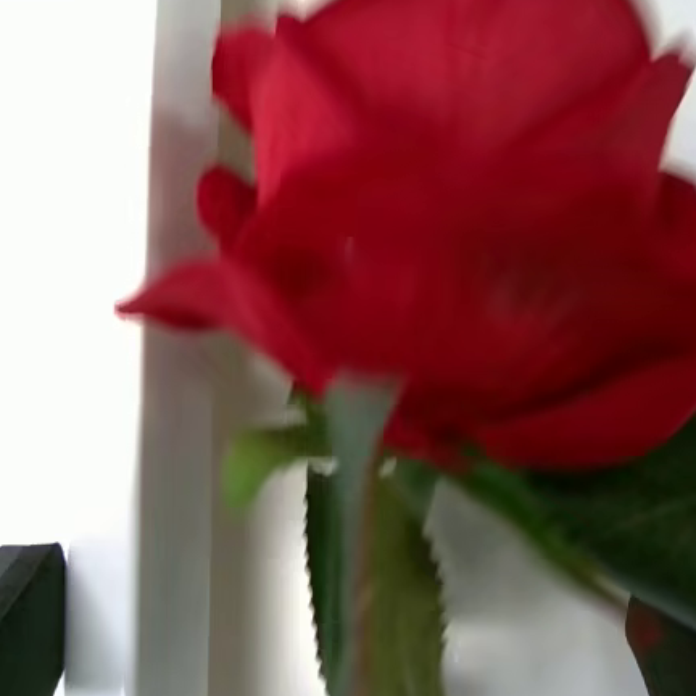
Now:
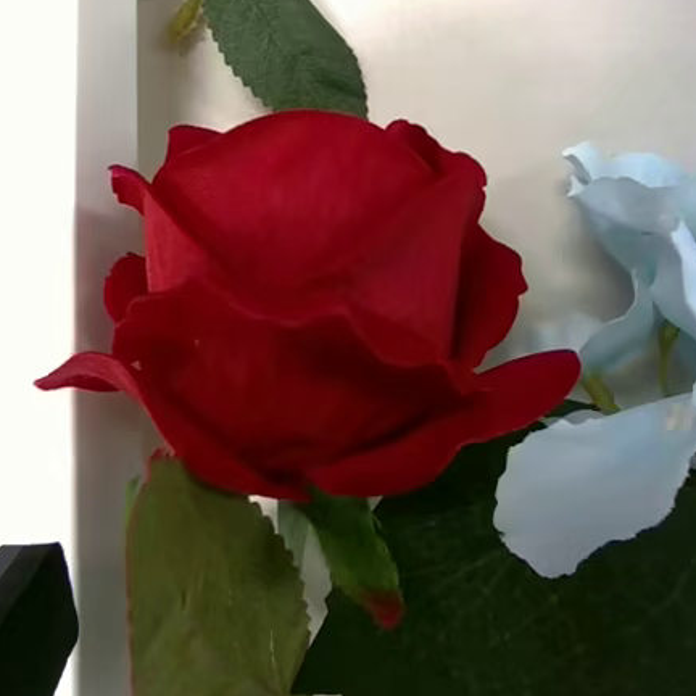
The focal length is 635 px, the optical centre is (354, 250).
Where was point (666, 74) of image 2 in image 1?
out of view
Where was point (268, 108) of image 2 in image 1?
hidden
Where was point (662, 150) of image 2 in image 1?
out of view
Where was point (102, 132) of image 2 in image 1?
[184, 21]
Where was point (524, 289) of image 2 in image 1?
out of view
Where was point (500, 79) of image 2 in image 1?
out of view
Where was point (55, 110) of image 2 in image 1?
out of view
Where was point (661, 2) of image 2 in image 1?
out of view
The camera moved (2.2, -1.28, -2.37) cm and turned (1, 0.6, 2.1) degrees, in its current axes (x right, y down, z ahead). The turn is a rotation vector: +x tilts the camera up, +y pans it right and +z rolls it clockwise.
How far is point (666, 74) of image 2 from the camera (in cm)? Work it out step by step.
Same point in image 1: out of view, so can't triangulate
Depth ≈ 15.2 cm
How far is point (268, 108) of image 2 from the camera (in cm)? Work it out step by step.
Same point in image 1: hidden, so can't triangulate
Depth ≈ 16.5 cm
